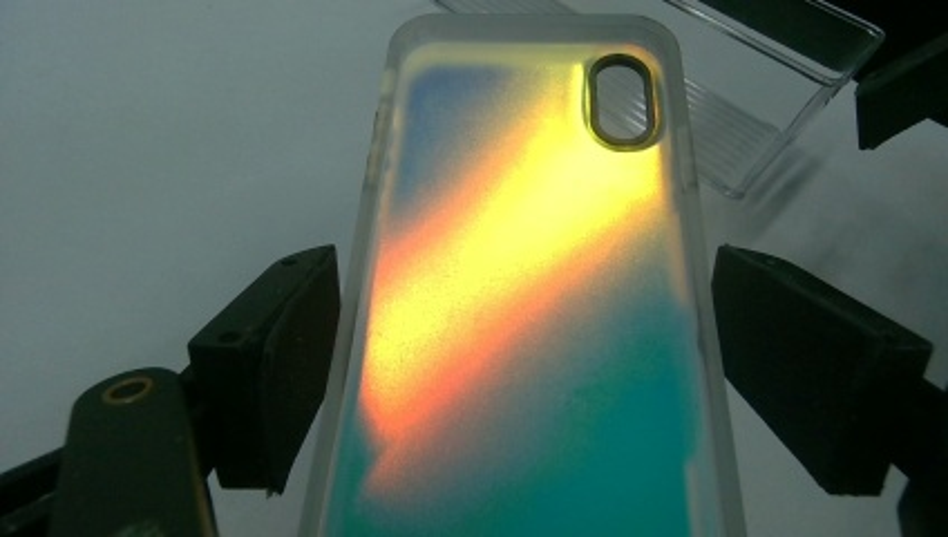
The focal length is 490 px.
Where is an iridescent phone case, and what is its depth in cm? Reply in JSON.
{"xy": [524, 410], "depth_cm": 8.0}
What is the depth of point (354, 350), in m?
0.085
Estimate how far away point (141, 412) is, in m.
0.059
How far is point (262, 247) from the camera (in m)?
0.193
